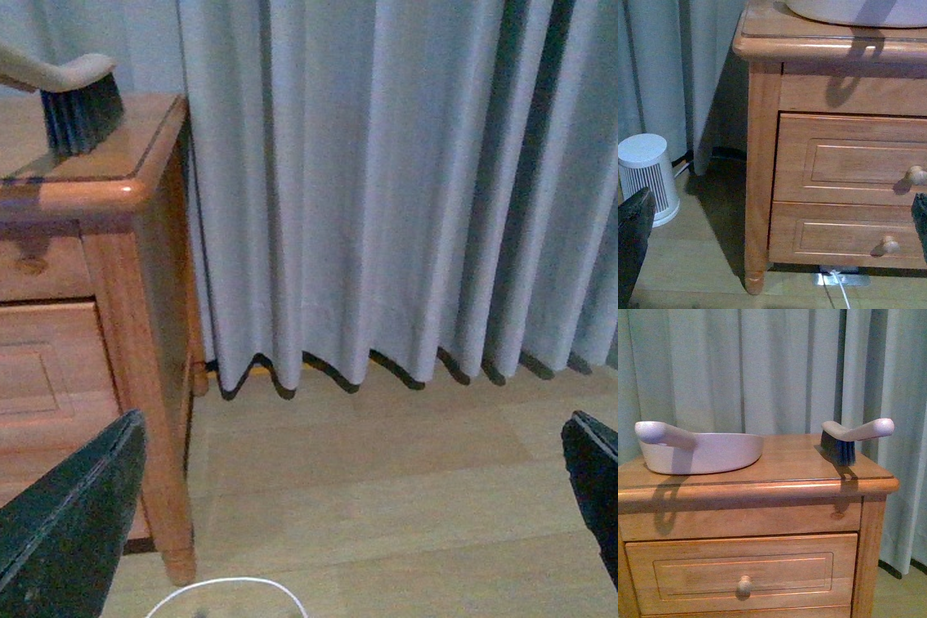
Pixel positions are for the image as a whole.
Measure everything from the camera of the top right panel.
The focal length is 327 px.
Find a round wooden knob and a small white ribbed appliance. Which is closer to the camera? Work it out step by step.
Round wooden knob: pixel (916, 175), depth ≈ 43.1 cm
Small white ribbed appliance: pixel (647, 175), depth ≈ 72.3 cm
Compare the depths: 43.1 < 72.3
Closer: round wooden knob
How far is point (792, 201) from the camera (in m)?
0.479
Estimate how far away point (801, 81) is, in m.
0.370
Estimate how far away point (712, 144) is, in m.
0.910
